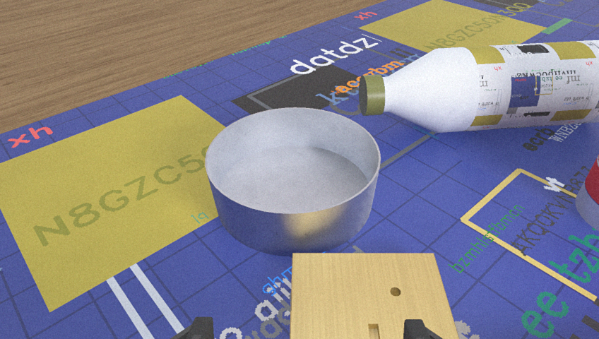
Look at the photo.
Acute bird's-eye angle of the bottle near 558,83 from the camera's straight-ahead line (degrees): 86 degrees
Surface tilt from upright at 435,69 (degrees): 54 degrees
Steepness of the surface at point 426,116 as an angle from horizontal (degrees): 74 degrees
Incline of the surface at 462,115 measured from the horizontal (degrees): 85 degrees
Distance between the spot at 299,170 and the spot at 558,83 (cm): 19 centimeters
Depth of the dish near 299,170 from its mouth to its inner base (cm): 3 centimeters
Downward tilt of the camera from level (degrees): 39 degrees
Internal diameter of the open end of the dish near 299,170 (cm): 10 centimeters
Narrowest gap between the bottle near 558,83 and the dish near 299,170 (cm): 3 centimeters
